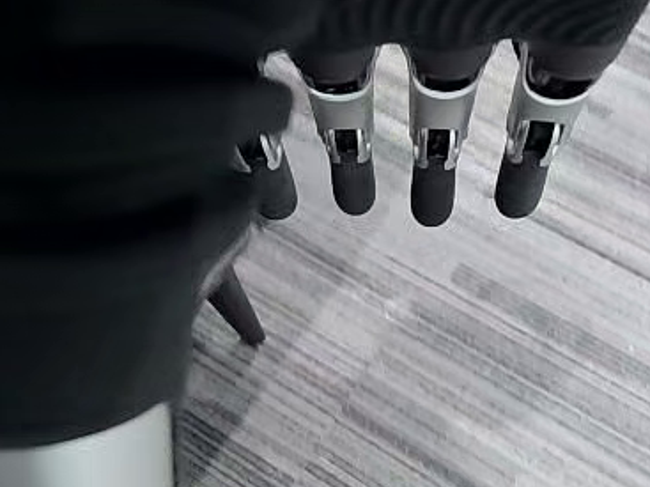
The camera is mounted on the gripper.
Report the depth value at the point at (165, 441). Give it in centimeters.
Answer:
Close to 10.9 centimeters.
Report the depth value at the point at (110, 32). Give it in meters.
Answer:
Somewhere near 0.048 meters.
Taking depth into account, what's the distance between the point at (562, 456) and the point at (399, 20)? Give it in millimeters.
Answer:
My estimate is 549 millimeters.
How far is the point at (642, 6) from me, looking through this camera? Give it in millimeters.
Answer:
Around 94 millimeters.
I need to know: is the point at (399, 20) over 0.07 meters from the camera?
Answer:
Yep
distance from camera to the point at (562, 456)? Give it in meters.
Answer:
0.523 meters from the camera.
